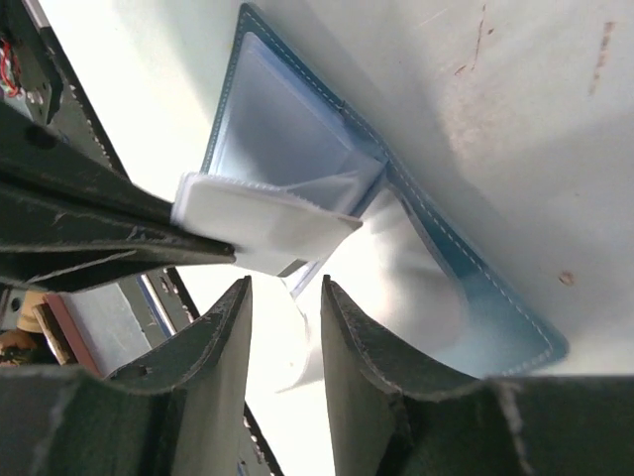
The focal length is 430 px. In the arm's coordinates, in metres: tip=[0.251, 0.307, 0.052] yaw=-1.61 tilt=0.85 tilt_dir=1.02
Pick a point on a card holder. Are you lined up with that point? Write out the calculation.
Card holder: at (296, 143)
Where the gripper would land if lowered vertically: (354, 246)
Error right in the image ≈ -0.021 m
Error up in the image ≈ 0.041 m
Image right, in the arm's axes = (cos(yaw), sin(yaw)) = (cos(-1.61), sin(-1.61)) = (-0.039, -0.999)
Image up, in the arm's axes = (-sin(yaw), cos(yaw)) = (0.999, -0.039)
Move = error right * image right + error up * image up = -0.021 * (-0.039, -0.999) + 0.041 * (0.999, -0.039) = (0.042, 0.019) m
Goal = tip + move = (0.251, 0.307) + (0.042, 0.019) = (0.293, 0.326) m
Length of the move = sqrt(0.042^2 + 0.019^2) = 0.046 m
Lined up (within 0.02 m)? 0.046 >= 0.02, so no
